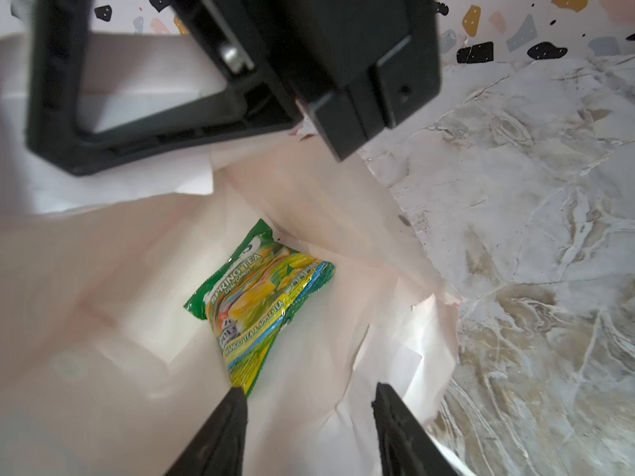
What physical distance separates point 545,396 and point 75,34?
313 millimetres

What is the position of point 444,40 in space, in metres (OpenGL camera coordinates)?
(0.214, 0.312, -0.466)

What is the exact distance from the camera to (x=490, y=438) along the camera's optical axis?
200 millimetres

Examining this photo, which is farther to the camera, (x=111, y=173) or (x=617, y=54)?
(x=617, y=54)

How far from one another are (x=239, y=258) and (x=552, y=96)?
1.436 ft

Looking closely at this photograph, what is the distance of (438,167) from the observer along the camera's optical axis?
35.1 cm

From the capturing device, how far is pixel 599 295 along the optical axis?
22.9cm

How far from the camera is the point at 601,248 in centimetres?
24.8

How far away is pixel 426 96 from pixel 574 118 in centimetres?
40.2

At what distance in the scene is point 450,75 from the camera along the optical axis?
444 mm

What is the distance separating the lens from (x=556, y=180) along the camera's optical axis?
295 millimetres

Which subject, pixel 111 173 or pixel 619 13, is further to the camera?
pixel 619 13

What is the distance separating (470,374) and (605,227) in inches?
7.27

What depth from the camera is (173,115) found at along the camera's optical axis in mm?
82

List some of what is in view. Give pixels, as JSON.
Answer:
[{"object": "paper bag", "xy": [99, 288]}]

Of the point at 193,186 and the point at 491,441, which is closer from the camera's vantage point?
the point at 193,186

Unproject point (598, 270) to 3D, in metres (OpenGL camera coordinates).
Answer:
(0.247, -0.027, -0.239)

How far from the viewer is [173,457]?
7.58 inches
